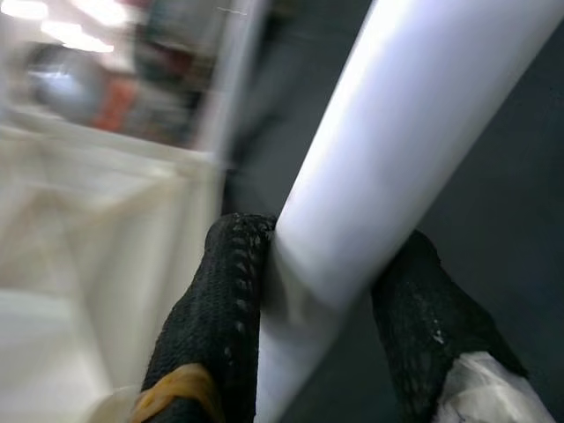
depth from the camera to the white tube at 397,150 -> approximately 60 mm
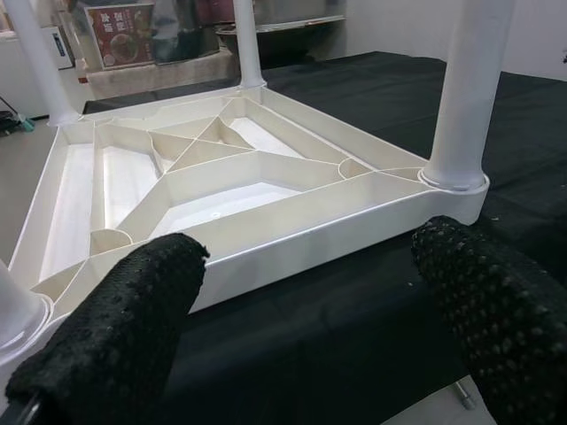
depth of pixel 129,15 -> approximately 1237 mm
